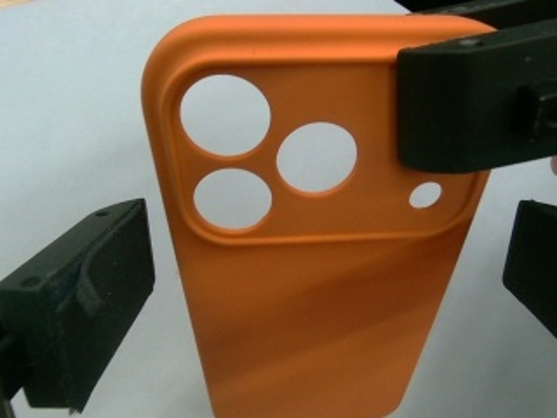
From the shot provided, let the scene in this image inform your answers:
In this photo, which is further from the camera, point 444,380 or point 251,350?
point 444,380

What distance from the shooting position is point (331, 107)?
7.2cm

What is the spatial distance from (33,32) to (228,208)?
0.671ft

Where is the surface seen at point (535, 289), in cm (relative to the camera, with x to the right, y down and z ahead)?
(5.6, 1.8, 8.0)

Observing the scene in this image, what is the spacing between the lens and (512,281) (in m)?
0.087

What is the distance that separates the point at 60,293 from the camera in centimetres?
6.4

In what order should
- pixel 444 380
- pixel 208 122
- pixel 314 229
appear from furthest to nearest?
pixel 208 122 > pixel 444 380 > pixel 314 229

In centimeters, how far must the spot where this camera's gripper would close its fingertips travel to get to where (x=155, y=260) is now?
12.5

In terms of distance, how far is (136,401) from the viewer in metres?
0.170

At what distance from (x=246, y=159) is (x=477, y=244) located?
0.780 feet

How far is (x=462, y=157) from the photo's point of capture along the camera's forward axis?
0.069 meters

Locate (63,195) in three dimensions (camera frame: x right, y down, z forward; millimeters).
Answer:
(-122, -7, 217)

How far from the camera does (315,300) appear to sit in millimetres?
104

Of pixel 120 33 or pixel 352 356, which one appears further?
pixel 120 33

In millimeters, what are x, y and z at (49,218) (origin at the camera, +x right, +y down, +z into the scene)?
(-124, 5, 208)

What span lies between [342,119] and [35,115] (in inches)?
9.52

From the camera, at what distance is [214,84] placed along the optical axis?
295mm

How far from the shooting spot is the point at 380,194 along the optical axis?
84 millimetres

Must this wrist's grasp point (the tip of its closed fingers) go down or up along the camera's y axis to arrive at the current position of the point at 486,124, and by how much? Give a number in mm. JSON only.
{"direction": "up", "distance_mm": 23}

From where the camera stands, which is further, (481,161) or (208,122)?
(208,122)

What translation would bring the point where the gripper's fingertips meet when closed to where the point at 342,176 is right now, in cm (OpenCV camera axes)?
(3.3, -3.1, 15.8)

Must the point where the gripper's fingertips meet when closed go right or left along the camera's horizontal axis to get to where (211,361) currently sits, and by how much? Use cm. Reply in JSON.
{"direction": "left", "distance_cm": 3.4}

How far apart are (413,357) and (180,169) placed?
0.101 m

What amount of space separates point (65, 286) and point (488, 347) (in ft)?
0.771

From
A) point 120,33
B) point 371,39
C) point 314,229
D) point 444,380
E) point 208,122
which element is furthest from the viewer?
point 120,33

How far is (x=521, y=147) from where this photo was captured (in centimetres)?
6.9
